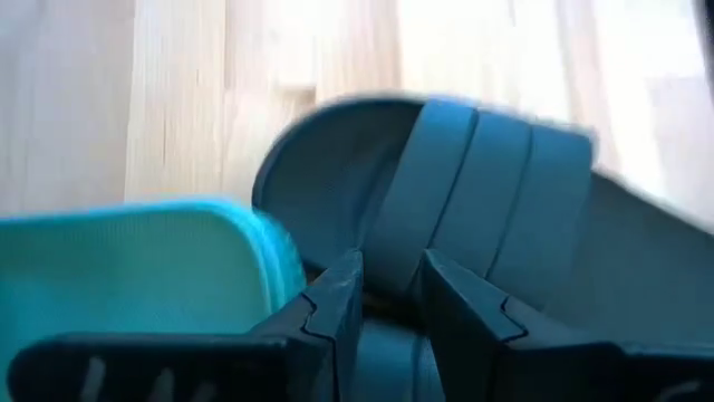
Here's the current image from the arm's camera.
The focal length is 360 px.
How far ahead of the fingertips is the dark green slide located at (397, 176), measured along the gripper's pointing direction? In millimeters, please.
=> 32 millimeters.
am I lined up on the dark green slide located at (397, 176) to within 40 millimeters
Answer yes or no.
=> Yes.
